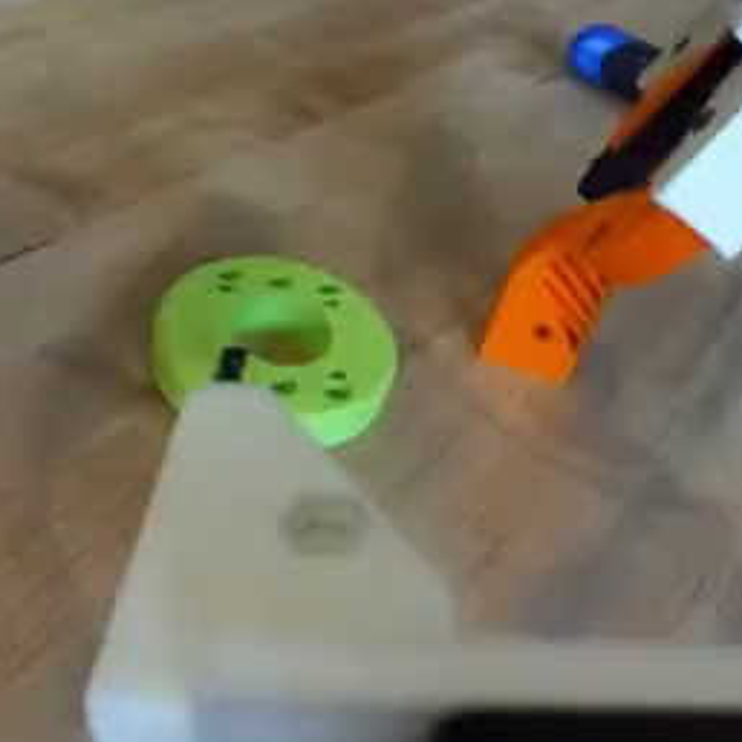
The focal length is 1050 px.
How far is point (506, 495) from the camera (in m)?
0.38
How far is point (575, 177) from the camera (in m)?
0.59
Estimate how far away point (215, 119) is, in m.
0.53
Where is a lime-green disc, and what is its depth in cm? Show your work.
Location: (261, 304)
Endpoints: (157, 315), (395, 375)
Size in pixels = √((395 - 157)² + (375 - 315)²) = 245 px
Real size ≈ 8.8 cm
Depth = focal length × real size / size in pixels = 1050 × 8.8 / 245 = 37.7 cm
